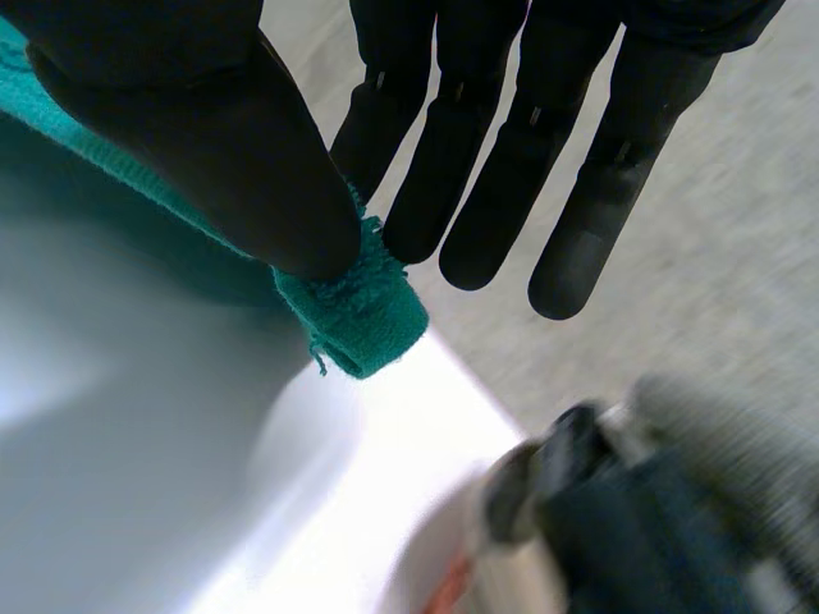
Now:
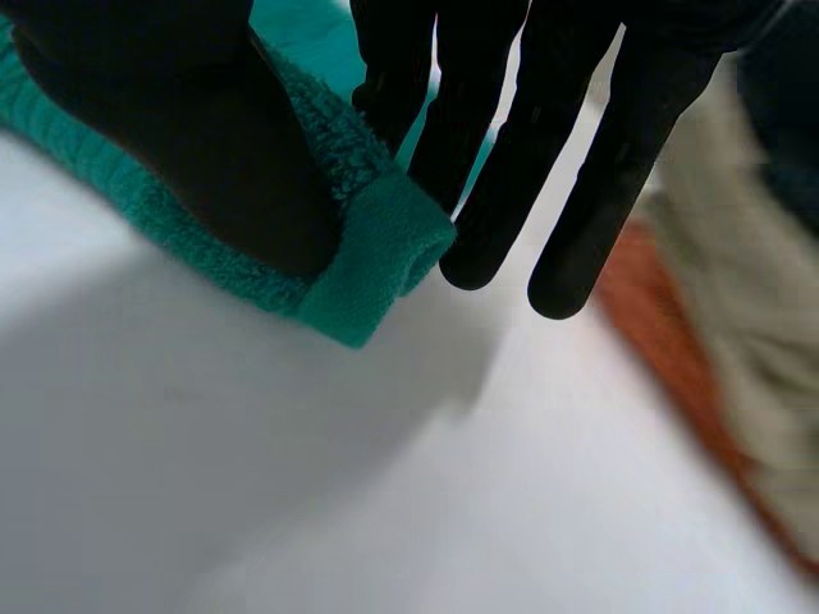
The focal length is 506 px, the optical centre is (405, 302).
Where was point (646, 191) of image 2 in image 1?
[482, 607]
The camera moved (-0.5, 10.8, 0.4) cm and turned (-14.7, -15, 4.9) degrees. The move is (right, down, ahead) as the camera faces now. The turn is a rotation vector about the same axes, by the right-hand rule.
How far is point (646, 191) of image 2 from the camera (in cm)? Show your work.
In image 1: (482, 607)
Lens distortion: small
With the camera's turn undone = (482, 607) rotated by (14.7, 15, -4.9) degrees = (630, 454)
Disparity in y = 454 − 191 = 263 px
Pixels from centre = 454 − 302 = 152 px
Depth = (focal length × move down − pixels from centre × move ahead) ÷ disparity = (506 × 10.8 − 152 × 0.4) ÷ 263 = (5464.8 − 60.8) ÷ 263 = 5404 ÷ 263 = 20.5 cm
